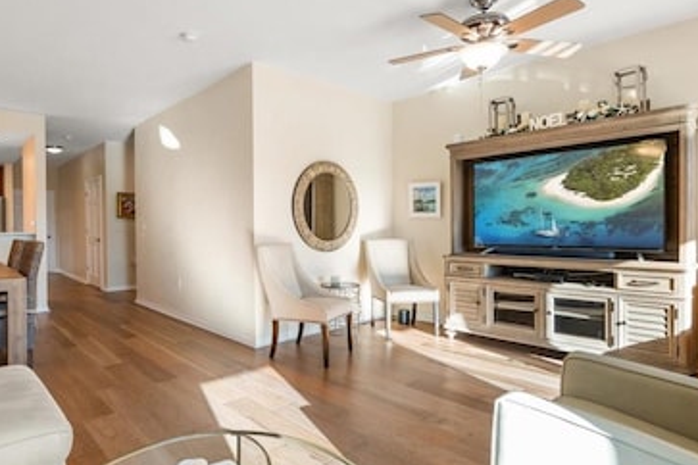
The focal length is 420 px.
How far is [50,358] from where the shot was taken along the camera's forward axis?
312cm

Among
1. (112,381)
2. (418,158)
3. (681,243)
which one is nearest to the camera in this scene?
(112,381)

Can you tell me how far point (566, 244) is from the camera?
390 cm

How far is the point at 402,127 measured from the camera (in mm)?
5182

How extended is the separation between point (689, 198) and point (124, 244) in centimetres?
696

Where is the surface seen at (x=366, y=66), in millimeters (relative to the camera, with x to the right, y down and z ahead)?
(98, -1555, 3984)

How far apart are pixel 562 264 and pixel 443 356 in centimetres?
122

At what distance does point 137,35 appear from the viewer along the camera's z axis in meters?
2.96

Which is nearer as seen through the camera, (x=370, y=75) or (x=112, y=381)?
(x=112, y=381)

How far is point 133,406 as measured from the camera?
7.80 ft

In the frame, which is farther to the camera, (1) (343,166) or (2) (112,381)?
(1) (343,166)

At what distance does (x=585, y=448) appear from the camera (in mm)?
1108

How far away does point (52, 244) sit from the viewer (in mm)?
8307

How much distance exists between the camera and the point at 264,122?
3786 mm

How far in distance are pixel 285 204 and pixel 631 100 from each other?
2948mm

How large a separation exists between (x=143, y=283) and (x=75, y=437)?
12.0 feet

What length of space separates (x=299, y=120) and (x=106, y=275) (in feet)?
14.8

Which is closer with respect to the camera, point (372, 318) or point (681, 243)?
point (681, 243)

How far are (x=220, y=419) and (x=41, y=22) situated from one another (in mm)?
2955

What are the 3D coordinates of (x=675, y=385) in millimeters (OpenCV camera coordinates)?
(1055, 510, 1602)

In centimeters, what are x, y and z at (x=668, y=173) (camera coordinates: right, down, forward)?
(226, -43, 350)

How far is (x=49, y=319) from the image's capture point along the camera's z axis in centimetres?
441

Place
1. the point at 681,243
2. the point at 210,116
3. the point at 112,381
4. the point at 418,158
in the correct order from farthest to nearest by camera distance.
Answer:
the point at 418,158 > the point at 210,116 > the point at 681,243 > the point at 112,381
